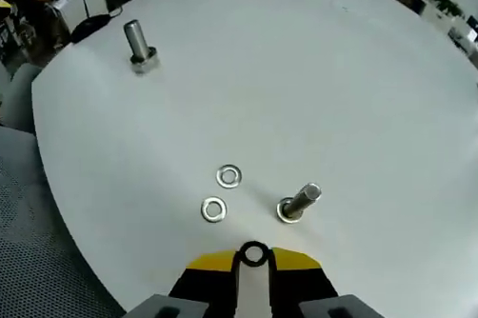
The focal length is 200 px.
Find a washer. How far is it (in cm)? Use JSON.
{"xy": [213, 200], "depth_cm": 15.1}
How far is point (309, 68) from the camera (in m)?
0.213
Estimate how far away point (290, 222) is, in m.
0.143
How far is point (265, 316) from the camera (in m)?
0.116
